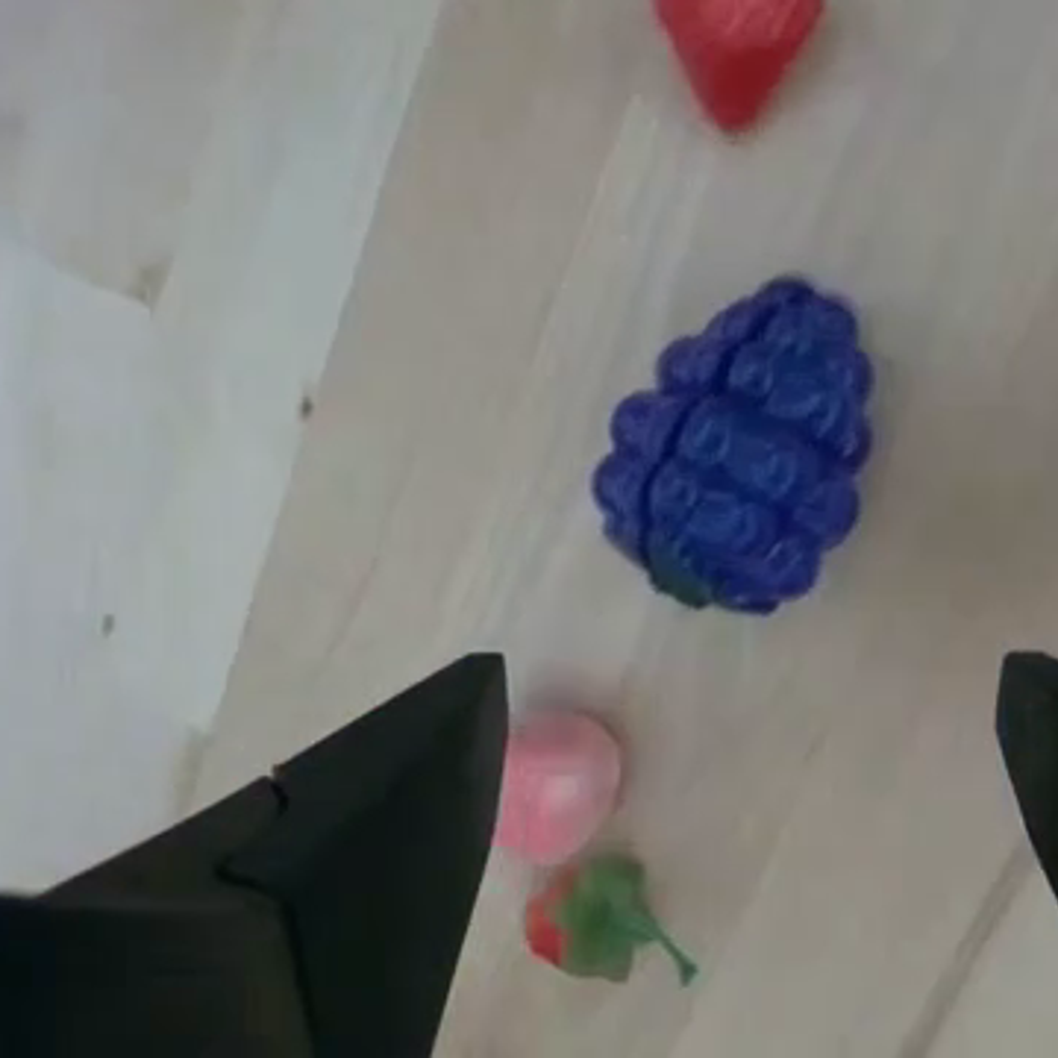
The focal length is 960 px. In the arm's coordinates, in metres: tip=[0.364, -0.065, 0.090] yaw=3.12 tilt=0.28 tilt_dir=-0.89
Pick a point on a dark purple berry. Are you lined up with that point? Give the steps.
Dark purple berry: at (736, 445)
Going straight down, the gripper lands at: (796, 600)
Offset right in the picture ≈ -0.010 m
Offset up in the picture ≈ 0.027 m
Picture right, in the arm's axes = (cos(yaw), sin(yaw)) = (cos(3.12), sin(3.12)) = (-1.000, 0.022)
Picture up, in the arm's axes = (-sin(yaw), cos(yaw)) = (-0.022, -1.000)
Move = offset right * picture right + offset up * picture up = -0.010 * (-1.000, 0.022) + 0.027 * (-0.022, -1.000) = (0.009, -0.027) m
Target = tip + move = (0.364, -0.065) + (0.009, -0.027) = (0.373, -0.092) m
Length of the move = sqrt(0.009^2 + (-0.027)^2) = 0.028 m
Lined up (within 0.02 m)? 0.028 >= 0.02, so no
